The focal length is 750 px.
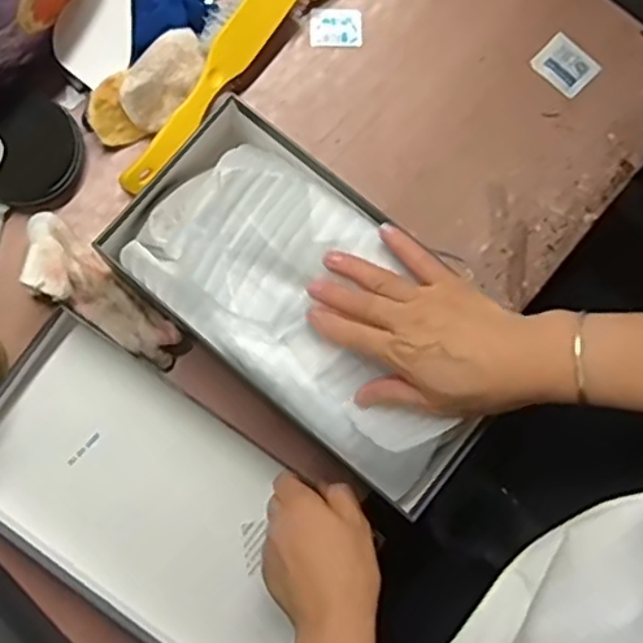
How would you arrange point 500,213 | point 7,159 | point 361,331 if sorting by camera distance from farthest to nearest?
point 500,213 → point 7,159 → point 361,331

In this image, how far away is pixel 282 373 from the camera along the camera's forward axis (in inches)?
20.98

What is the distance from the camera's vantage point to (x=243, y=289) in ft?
1.81

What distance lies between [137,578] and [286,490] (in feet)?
0.48

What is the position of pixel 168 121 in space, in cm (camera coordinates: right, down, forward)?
(-12.9, -16.6, 59.9)

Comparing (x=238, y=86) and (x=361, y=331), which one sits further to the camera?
(x=238, y=86)

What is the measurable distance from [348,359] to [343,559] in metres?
0.13

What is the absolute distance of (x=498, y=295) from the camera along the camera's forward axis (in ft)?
2.13

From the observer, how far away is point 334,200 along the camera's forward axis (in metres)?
0.56

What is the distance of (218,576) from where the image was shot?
0.59 m

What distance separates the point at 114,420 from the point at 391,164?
316mm

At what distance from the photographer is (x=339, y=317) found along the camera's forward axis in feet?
1.73

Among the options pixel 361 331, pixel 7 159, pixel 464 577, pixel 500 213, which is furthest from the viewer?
pixel 500 213

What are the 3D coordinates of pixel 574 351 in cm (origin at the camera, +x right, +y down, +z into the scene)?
(14.2, 1.6, 46.2)

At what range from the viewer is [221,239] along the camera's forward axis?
1.783 ft

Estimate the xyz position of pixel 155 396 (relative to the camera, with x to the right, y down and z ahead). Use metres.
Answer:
(-0.136, 0.060, 0.595)

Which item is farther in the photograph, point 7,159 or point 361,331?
point 7,159

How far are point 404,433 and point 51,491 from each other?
0.918 ft

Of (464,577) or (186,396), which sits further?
(186,396)

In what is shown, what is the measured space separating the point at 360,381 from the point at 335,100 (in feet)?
0.85

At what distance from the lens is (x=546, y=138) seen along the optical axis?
67.2 centimetres

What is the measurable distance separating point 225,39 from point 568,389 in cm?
37.6

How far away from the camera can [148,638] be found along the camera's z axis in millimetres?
557
